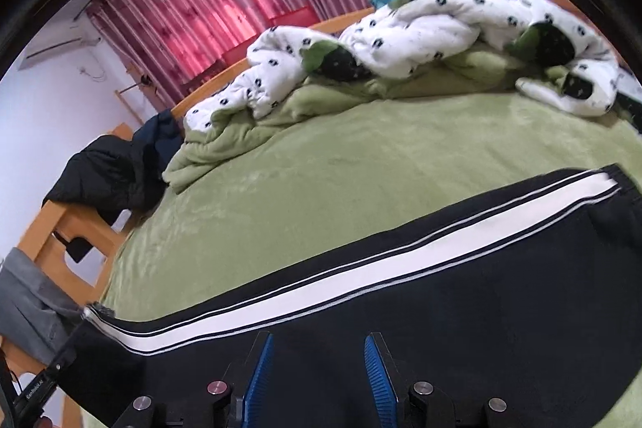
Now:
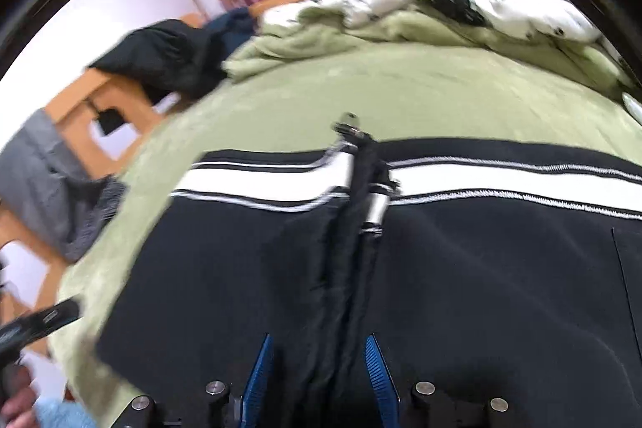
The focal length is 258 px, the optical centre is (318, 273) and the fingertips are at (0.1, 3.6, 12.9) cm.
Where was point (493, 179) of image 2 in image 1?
[370, 274]
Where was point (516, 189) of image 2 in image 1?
[387, 277]
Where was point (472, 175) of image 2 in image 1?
[353, 277]
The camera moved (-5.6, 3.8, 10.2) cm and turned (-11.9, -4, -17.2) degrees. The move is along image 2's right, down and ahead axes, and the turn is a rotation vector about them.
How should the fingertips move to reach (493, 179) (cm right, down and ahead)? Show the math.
In image 1: (370, 274)
Lens distortion: too large to triangulate
Depth by eye ~ 14.8 cm
Right of the camera ~ 12.9 cm
Down from the camera ~ -6.9 cm
Offset = (right, down, depth) - fingertips = (12.9, -6.9, 14.8) - (0.1, 3.6, 12.9) = (12.8, -10.5, 1.9) cm
Between the fingers? no
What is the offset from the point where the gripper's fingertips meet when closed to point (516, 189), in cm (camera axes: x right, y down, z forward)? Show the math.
In image 1: (387, 277)
Lens distortion: too large to triangulate
Depth by eye ~ 13.8 cm
Right of the camera ~ 14.3 cm
Down from the camera ~ -6.1 cm
Offset = (right, down, depth) - fingertips = (14.3, -6.1, 13.8) - (0.1, 3.6, 12.9) = (14.2, -9.7, 0.9) cm
Between the fingers? no
